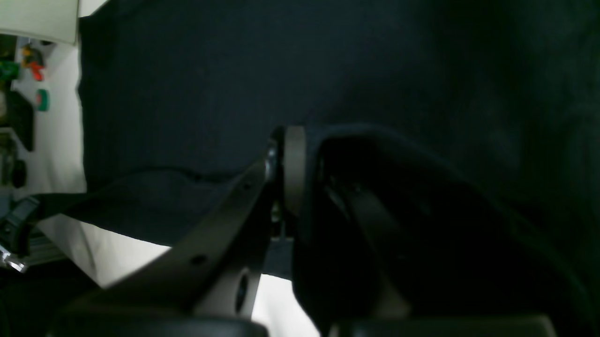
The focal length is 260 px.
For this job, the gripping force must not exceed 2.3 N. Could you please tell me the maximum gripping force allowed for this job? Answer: 2.3 N
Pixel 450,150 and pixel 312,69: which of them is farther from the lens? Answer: pixel 312,69
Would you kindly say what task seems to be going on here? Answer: Handling or folding dark fabric
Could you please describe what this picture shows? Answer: A black gripper is over a large piece of dark fabric spread on a white surface, with part of the fabric bunched up and a few small coloured items at the left edge.
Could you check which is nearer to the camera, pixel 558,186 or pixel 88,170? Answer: pixel 558,186
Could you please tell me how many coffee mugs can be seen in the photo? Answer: None
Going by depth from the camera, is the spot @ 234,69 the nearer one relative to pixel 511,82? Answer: no
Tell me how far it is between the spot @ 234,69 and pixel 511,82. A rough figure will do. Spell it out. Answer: twenty-one centimetres
